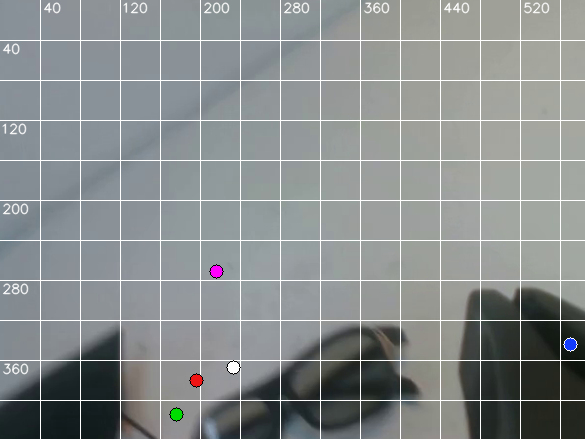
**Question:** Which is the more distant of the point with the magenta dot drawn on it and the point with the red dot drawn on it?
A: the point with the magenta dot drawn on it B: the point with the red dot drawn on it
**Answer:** A

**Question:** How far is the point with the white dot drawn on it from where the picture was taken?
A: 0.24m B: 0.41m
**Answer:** B

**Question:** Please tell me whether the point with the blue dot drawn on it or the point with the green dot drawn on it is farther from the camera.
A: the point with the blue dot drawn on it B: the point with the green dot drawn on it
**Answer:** B

